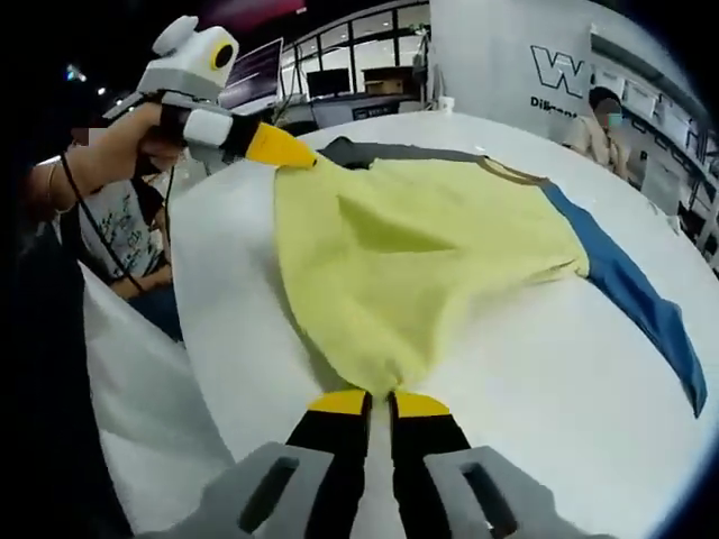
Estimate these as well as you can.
Seen from the camera, the shirt at (416, 258) lies at a depth of 19 centimetres.
The 3D distance between point (460, 189) and the shirt at (416, 258) comes to 14 centimetres.
Measured from the camera, point (460, 189) is 27 centimetres away.
Relative to the camera, point (553, 295) sits at a depth of 16 centimetres.
The distance from the camera to point (387, 266) is 19 centimetres.
